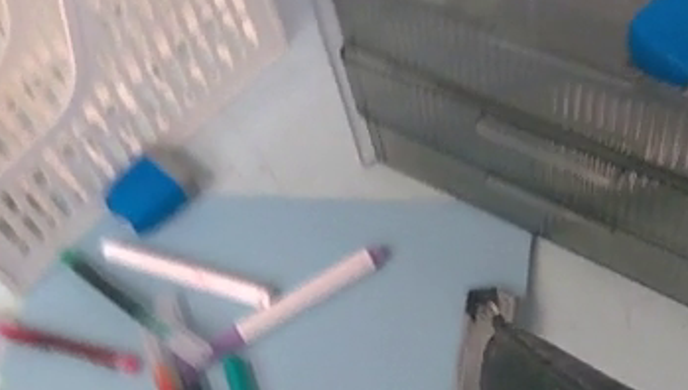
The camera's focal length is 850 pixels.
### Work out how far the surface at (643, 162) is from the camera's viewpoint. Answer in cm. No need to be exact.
approximately 37 centimetres

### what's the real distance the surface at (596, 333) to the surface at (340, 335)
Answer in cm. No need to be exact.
approximately 13 centimetres

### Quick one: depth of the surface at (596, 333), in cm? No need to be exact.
approximately 45 centimetres

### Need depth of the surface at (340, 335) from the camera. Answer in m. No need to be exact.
approximately 0.47 metres

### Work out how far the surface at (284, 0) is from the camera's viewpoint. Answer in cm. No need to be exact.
approximately 64 centimetres

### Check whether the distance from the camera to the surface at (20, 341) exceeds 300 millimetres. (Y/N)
Y

